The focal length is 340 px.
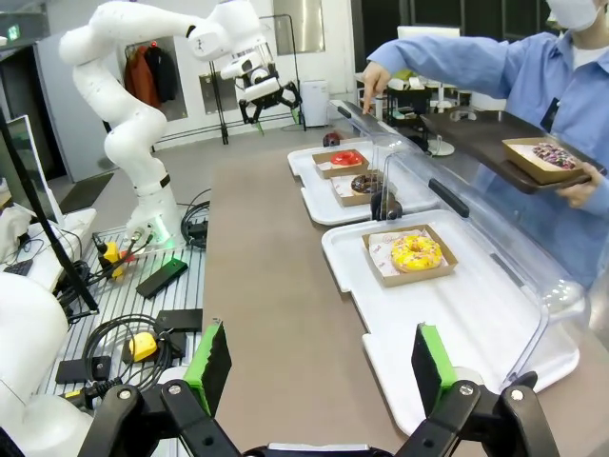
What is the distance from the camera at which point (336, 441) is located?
37.0 cm

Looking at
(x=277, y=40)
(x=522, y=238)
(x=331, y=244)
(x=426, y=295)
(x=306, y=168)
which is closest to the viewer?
(x=522, y=238)

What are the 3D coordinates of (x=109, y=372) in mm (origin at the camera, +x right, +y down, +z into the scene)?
(-424, 295, 625)

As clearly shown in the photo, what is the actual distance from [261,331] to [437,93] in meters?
3.12

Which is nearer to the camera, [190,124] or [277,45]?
[277,45]

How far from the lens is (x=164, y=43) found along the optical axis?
3407 millimetres

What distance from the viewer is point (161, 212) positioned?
38.54 inches

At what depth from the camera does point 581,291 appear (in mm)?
308

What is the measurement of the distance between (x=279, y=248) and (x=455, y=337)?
0.39 m

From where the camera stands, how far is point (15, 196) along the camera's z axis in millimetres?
1004

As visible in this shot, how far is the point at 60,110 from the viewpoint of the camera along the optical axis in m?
3.25

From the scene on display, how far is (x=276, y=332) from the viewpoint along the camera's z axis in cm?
52.7

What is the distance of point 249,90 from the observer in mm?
670

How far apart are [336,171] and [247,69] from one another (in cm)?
38.1

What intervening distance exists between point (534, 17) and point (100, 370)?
6093 millimetres

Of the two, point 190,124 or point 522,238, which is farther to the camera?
point 190,124

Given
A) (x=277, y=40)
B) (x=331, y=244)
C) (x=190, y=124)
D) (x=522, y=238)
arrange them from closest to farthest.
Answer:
(x=522, y=238)
(x=331, y=244)
(x=277, y=40)
(x=190, y=124)

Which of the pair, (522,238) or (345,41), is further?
(345,41)

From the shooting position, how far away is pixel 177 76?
3.67 meters

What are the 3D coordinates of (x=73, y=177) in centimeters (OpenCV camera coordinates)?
(-300.0, -76.1, 372.7)

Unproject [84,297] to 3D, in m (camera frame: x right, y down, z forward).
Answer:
(-0.491, 0.136, 0.650)

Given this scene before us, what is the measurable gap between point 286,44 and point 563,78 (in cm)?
377.1

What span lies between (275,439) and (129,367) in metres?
0.43
